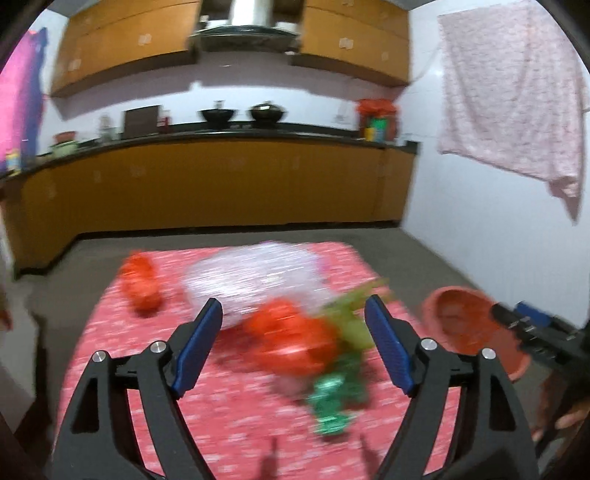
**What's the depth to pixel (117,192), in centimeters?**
Its depth is about 130.8 centimeters.

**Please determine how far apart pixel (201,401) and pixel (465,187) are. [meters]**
About 1.797 meters.

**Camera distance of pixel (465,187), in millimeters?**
1257 millimeters from the camera.

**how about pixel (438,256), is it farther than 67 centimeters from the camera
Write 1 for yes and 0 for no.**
1

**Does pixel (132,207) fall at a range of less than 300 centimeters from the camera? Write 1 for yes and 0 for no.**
1

